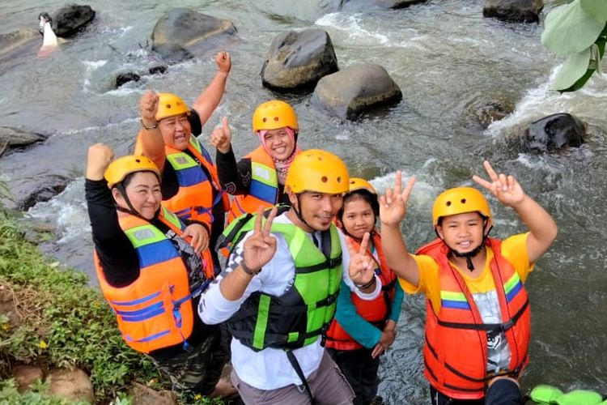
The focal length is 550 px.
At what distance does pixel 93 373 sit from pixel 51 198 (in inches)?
196

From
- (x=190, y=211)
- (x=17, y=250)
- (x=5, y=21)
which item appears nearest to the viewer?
(x=190, y=211)

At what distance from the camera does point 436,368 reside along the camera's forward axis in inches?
139

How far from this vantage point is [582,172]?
751 cm

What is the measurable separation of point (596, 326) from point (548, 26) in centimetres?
457

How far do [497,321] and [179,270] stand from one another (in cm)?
198

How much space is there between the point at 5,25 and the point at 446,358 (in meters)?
16.1

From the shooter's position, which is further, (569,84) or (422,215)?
(422,215)

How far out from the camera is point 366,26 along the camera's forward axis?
43.4 feet

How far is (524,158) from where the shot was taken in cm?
798

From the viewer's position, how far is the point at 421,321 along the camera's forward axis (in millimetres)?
5578

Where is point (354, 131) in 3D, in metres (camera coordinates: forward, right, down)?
(9.15, 0.86, -1.18)

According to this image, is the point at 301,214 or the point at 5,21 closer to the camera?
the point at 301,214

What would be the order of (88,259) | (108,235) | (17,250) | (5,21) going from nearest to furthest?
(108,235) < (17,250) < (88,259) < (5,21)

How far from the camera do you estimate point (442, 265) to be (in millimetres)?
3381

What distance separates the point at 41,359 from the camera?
12.5ft

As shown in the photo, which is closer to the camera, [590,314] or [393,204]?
[393,204]

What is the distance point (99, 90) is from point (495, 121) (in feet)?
26.1

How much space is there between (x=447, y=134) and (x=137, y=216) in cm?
639

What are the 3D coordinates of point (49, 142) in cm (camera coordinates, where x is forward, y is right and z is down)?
(987, -456, -108)

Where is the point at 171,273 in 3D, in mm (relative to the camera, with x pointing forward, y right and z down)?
(3430, -827, 443)

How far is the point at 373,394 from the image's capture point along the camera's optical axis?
165 inches

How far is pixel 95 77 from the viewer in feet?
39.8
